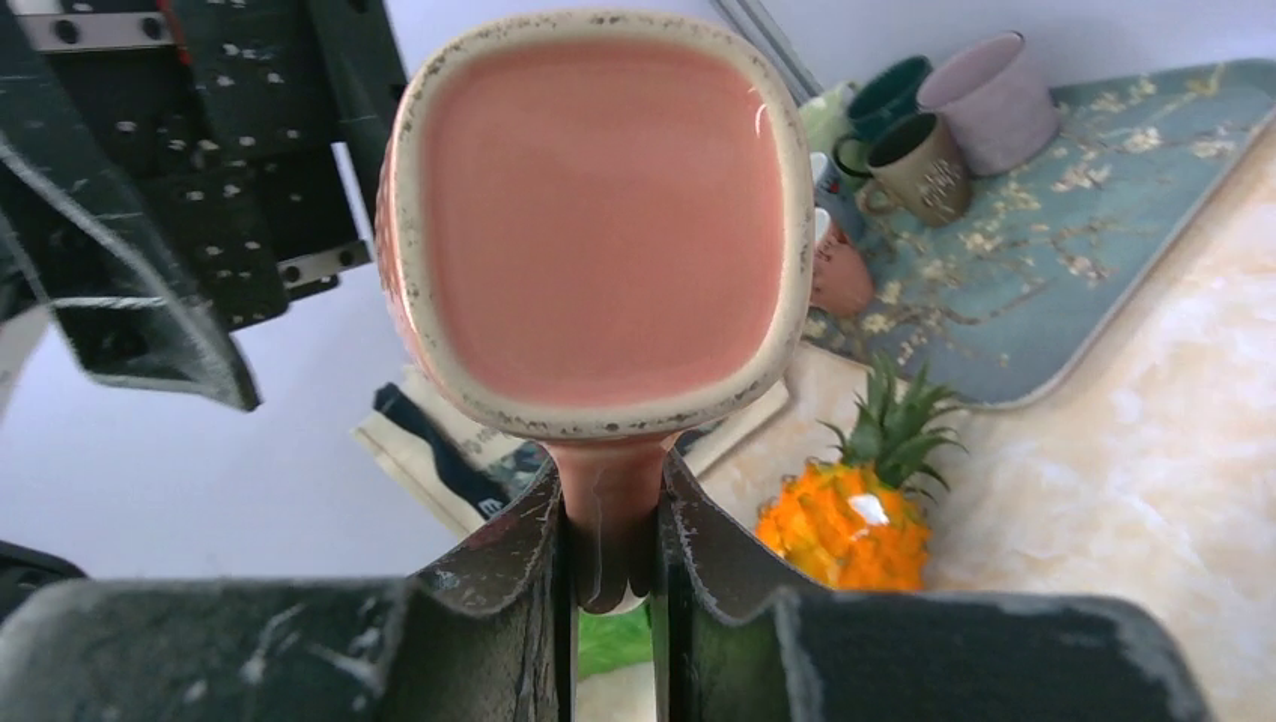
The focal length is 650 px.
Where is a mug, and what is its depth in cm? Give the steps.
Pixel: (918, 181)
Opposite edges: (868, 157), (967, 176)
Apparent size = √((967 − 868)² + (176 − 157)²) = 101 px
True size ≈ 8.3 cm
Distance from the camera = focal length × true size / apparent size = 650 × 8.3 / 101 = 53.4 cm
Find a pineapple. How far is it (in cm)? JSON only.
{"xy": [843, 525], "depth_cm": 35.9}
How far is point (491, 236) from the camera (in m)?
0.069
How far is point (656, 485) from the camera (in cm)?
10.5
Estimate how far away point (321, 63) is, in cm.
21.3
